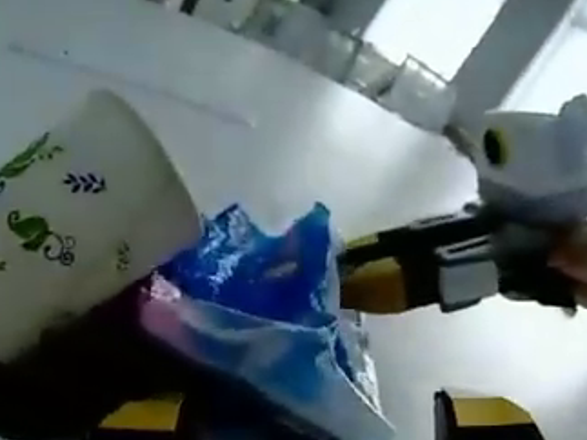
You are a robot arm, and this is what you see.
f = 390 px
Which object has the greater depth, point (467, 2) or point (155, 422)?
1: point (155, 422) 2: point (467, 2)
2
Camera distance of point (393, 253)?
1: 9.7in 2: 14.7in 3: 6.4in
1
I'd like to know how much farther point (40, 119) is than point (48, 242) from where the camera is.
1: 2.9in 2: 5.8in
2
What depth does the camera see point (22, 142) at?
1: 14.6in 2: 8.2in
2
